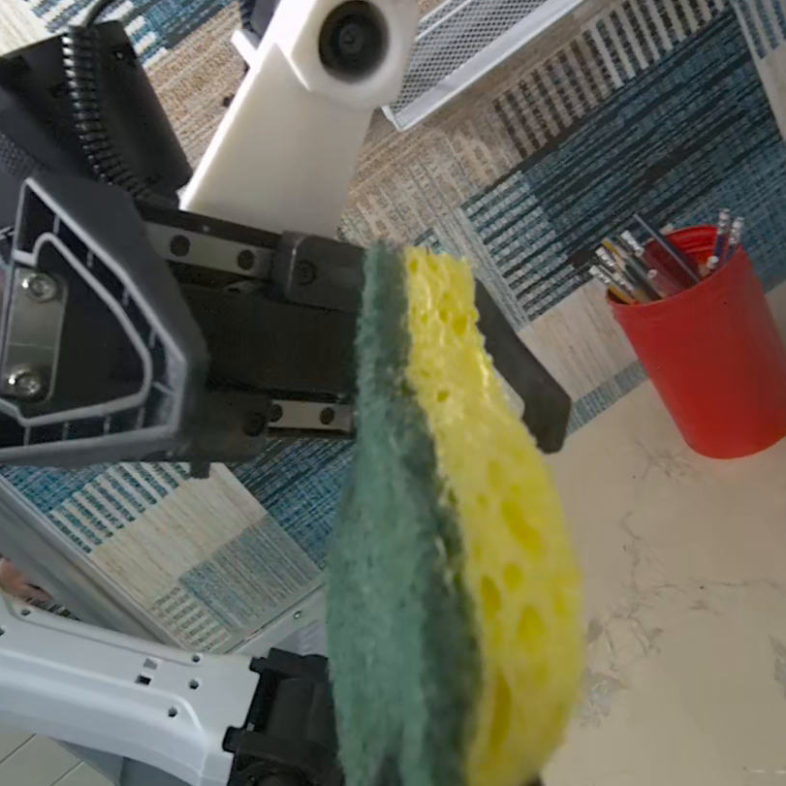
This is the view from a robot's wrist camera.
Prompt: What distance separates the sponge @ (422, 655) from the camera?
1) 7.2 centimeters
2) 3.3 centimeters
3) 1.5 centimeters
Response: 1) 7.2 centimeters

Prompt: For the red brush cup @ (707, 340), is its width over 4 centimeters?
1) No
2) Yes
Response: 2) Yes

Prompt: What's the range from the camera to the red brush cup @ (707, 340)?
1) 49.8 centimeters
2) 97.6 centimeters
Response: 1) 49.8 centimeters

